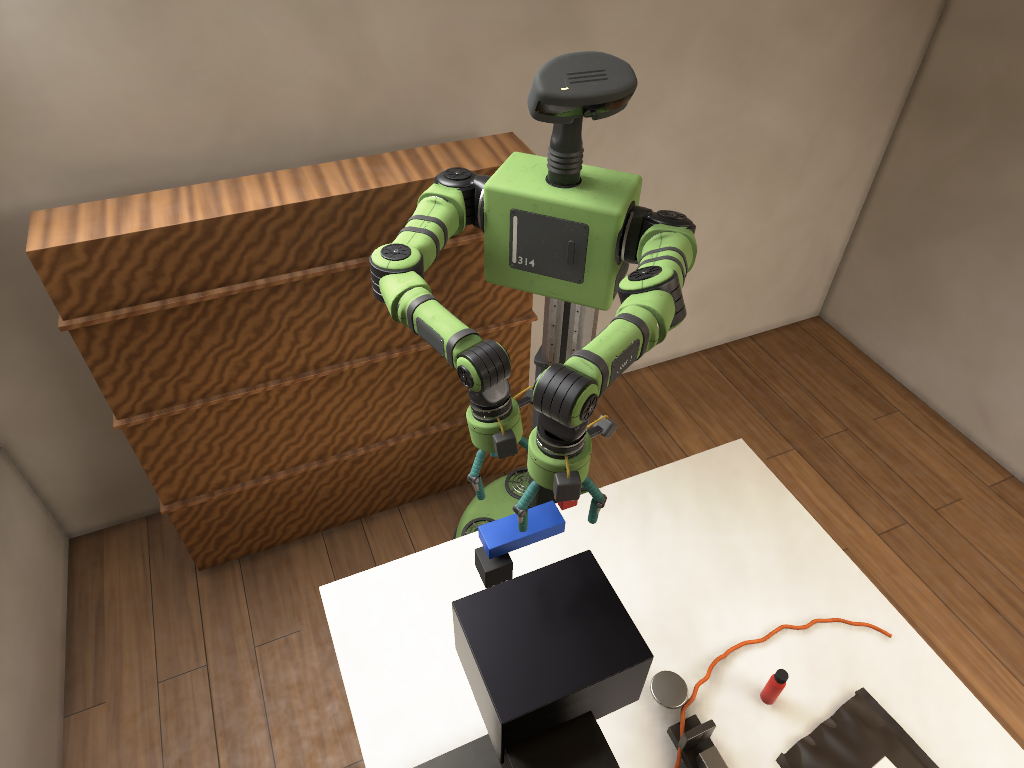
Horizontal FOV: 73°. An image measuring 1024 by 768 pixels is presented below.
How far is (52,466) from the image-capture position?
7.155ft

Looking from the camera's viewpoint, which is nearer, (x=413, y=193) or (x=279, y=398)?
(x=413, y=193)

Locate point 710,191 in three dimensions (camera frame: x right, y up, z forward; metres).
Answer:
(0.740, 0.718, 2.572)

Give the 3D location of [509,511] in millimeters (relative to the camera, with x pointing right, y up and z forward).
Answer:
(-8, -411, 2221)

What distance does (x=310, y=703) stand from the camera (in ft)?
6.58

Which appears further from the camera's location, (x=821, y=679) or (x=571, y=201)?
(x=821, y=679)

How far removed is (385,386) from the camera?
2.12m

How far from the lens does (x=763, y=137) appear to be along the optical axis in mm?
2506

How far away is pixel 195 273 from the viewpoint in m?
1.64

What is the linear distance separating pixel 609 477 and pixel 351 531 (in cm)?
97.5

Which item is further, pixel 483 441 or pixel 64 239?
pixel 64 239

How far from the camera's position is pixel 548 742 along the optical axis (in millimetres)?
916

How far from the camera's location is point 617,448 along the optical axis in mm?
2745

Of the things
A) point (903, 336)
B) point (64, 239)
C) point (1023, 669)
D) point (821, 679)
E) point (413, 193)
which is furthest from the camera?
point (903, 336)

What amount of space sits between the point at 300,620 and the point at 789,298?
98.25 inches

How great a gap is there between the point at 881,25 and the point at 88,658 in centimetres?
331.6

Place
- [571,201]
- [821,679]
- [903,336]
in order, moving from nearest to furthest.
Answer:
1. [571,201]
2. [821,679]
3. [903,336]

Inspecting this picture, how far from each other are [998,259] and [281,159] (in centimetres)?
248.6

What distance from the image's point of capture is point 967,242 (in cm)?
260.4

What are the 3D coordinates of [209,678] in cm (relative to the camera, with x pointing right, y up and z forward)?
(-90.1, -87.7, 205.4)

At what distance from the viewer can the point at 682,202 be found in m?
2.55

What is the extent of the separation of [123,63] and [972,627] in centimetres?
288.1

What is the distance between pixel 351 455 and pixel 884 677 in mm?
1558
